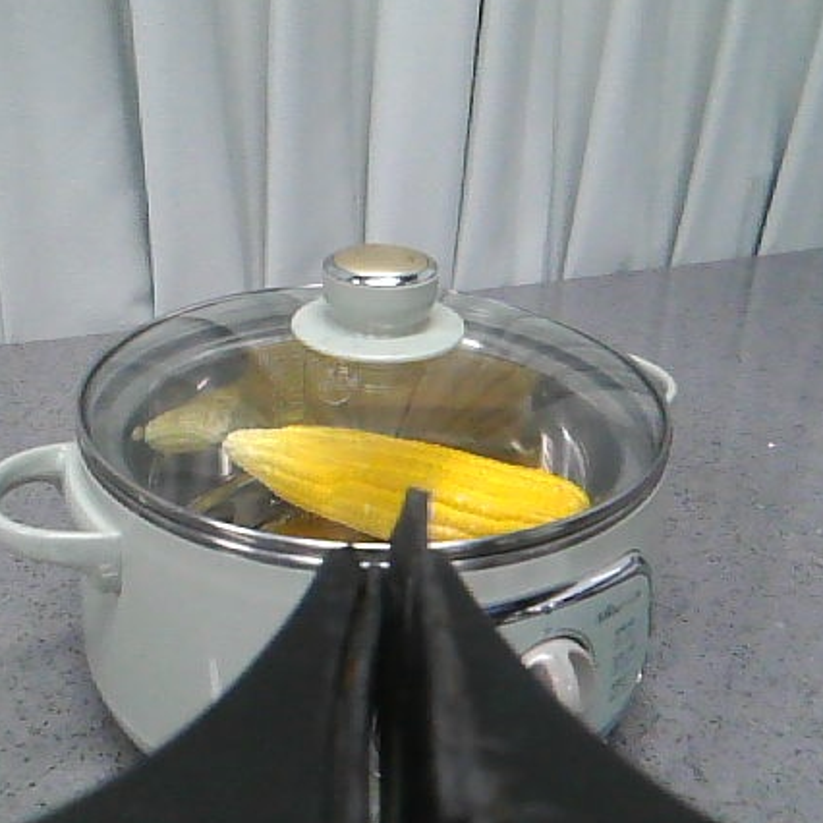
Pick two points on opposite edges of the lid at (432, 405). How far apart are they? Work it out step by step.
Real size ≈ 23.2 cm
Edge pixels: (80, 402), (665, 408)
Apparent size = sqrt((665 - 80)^2 + (408 - 402)^2) = 585 px
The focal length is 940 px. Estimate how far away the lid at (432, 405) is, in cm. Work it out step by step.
Depth = focal length * real size / apparent size = 940 * 23.2 / 585 = 37.3 cm
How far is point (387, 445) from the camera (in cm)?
43.3
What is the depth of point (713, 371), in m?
0.760
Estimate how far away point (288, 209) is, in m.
0.809
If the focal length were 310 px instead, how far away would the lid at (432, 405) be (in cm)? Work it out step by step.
Depth = focal length * real size / apparent size = 310 * 23.2 / 585 = 12.3 cm
